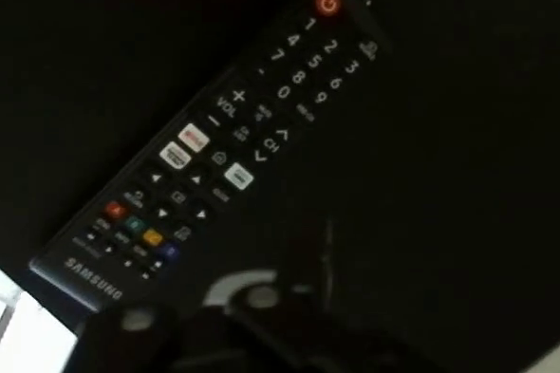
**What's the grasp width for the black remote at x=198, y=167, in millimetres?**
42

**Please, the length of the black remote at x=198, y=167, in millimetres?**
167

